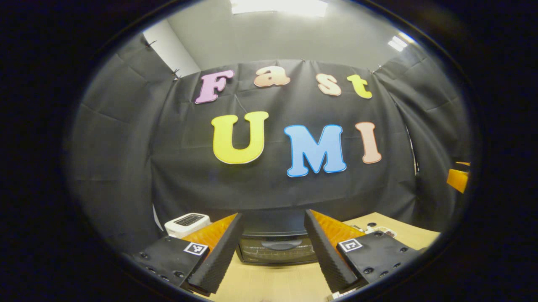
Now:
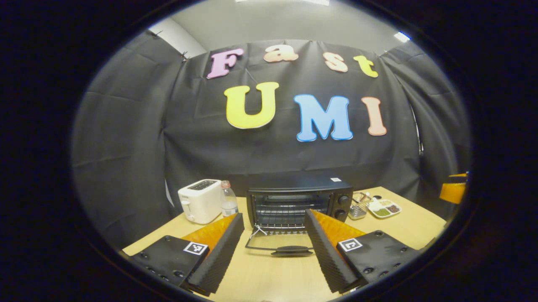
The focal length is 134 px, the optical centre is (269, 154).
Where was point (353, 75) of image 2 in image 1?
[347, 98]
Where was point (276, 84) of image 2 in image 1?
[266, 114]
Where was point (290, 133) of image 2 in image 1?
[280, 168]
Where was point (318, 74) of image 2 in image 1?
[310, 99]
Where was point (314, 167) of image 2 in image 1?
[306, 202]
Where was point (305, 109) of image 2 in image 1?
[296, 142]
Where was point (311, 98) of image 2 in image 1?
[302, 129]
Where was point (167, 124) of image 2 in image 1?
[154, 151]
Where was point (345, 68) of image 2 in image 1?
[339, 91]
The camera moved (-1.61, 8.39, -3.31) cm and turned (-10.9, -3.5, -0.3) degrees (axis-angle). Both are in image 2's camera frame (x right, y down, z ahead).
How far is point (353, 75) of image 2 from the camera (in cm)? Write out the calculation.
Same point in image 1: (347, 98)
Lens distortion: too large to triangulate
Depth ~ 70.0 cm
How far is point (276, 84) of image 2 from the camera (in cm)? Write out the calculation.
Same point in image 1: (266, 114)
Lens distortion: too large to triangulate
Depth ~ 74.2 cm
